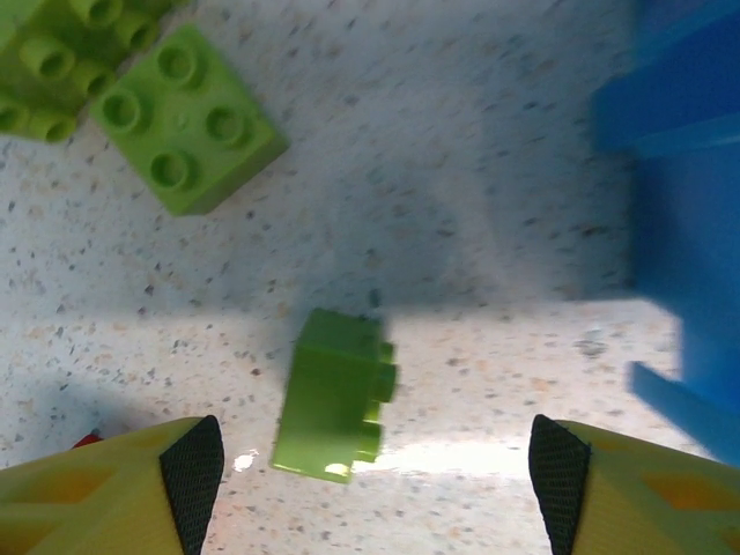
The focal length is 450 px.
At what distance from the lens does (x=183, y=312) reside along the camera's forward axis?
0.129 m

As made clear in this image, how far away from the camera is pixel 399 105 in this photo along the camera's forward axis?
0.119 meters

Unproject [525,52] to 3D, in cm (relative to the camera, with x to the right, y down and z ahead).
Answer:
(4.0, -5.8, 11.6)

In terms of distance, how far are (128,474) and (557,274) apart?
111 mm

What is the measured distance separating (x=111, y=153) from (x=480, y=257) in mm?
105

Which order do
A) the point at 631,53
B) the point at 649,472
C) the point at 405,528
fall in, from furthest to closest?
the point at 405,528
the point at 631,53
the point at 649,472

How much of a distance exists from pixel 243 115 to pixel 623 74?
9.7 centimetres

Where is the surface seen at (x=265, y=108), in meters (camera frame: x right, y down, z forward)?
(-0.028, -0.045, 0.119)

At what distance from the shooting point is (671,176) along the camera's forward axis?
11.0cm

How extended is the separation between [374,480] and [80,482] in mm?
87

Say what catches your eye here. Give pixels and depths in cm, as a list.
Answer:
- blue tray (681, 232): 10.9 cm
- yellow-green lego (337, 393): 9.9 cm
- green brick (185, 121): 10.1 cm
- table (486, 208): 12.3 cm

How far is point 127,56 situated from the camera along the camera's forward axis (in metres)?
0.114

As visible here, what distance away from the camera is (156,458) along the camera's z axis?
0.232ft

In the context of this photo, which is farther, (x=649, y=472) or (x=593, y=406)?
(x=593, y=406)

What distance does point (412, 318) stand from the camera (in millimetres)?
128

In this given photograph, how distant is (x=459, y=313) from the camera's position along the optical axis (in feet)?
0.420

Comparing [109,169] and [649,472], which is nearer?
[649,472]

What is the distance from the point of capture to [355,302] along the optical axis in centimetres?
12.8
